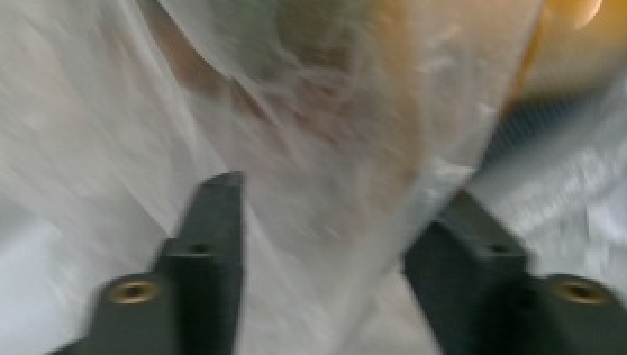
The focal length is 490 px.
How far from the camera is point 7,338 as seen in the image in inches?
6.11

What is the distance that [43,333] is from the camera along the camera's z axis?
15.8 centimetres

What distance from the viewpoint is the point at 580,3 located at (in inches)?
3.91

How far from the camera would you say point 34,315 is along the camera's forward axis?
0.532 feet

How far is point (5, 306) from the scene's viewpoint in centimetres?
16.3

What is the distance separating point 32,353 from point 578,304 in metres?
0.160

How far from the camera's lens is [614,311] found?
6.5 centimetres

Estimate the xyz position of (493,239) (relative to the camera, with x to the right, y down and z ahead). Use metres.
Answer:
(0.028, 0.010, 0.078)

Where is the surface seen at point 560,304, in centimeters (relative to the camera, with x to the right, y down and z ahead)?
(3.2, 1.7, 6.6)

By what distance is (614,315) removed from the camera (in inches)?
2.52

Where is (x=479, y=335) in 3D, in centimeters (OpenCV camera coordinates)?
(2.5, 2.4, 7.7)

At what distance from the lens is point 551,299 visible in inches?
2.62

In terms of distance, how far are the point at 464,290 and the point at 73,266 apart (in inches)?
5.76

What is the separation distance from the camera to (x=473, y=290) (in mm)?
76

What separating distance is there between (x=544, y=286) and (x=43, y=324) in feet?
0.521
